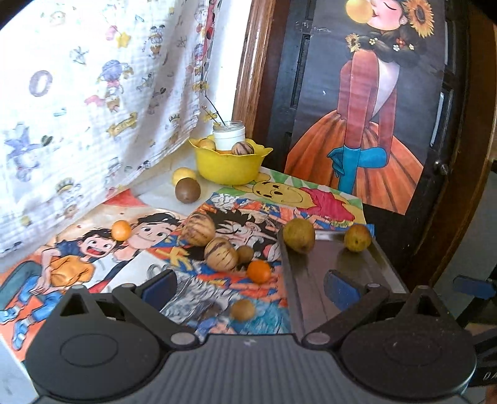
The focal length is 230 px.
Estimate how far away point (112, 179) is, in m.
0.35
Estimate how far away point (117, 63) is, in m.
0.25
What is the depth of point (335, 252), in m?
0.40
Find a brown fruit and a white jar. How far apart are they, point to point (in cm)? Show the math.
Brown fruit: pixel (187, 190), depth ≈ 46.7 cm
White jar: pixel (230, 134), depth ≈ 53.3 cm
Difference across the image ≈ 16.6 cm
Depth difference = 53.3 − 46.7 = 6.6 cm
Straight-line distance = √(difference across the image² + depth difference²) = √(16.6² + 6.6²) = 17.9 cm
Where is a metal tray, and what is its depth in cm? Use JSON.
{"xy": [309, 307], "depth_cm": 28.0}
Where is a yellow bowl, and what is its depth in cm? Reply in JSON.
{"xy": [220, 168], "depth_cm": 54.6}
